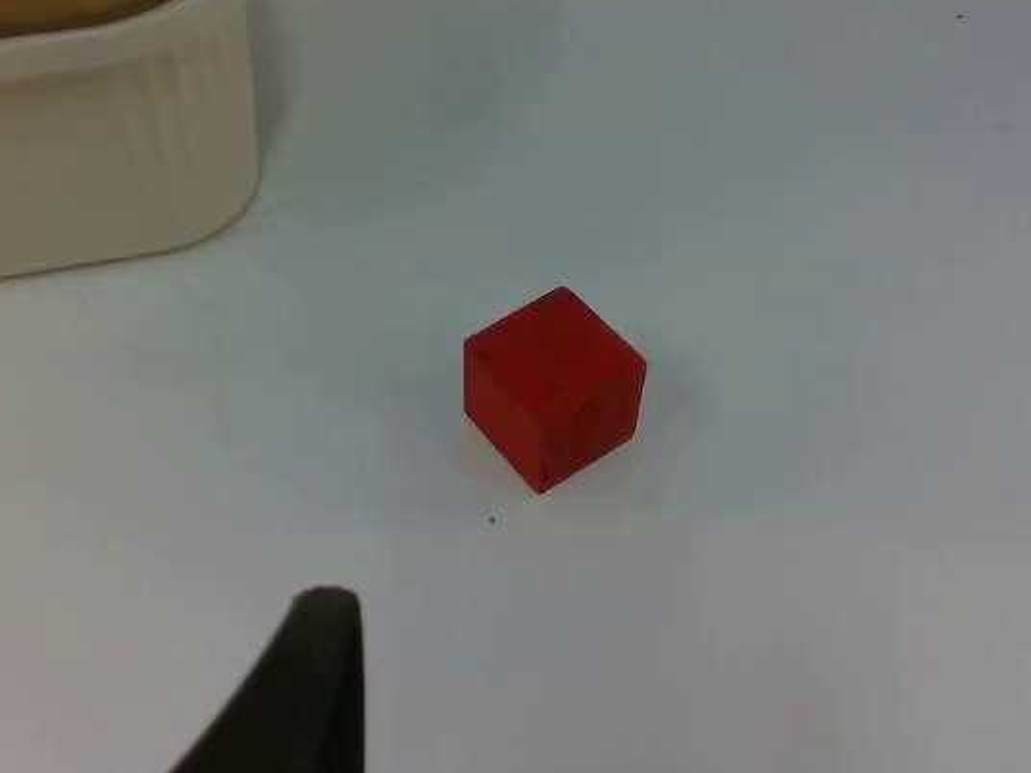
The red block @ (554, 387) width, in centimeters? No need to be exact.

It measures about 7 cm.

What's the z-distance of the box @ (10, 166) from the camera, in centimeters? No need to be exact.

Maybe 48 cm.

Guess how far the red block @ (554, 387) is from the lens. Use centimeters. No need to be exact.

Maybe 43 cm.

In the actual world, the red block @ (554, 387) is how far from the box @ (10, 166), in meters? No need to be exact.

0.24 m

